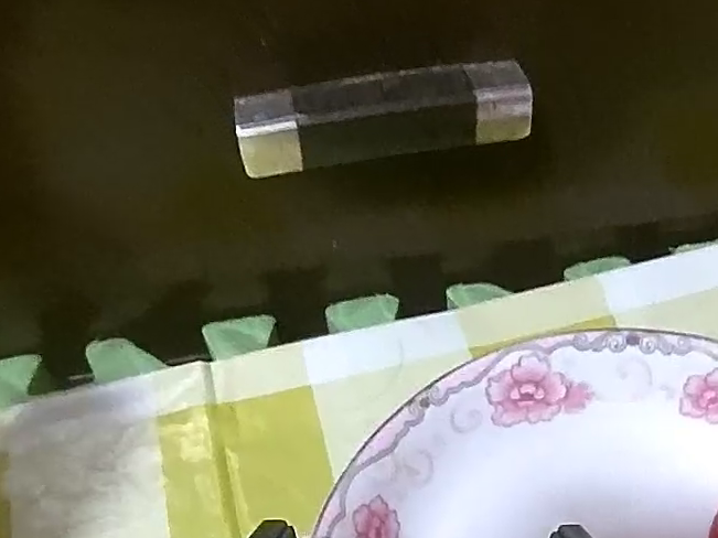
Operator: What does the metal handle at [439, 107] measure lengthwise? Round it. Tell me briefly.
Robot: 9 cm or so.
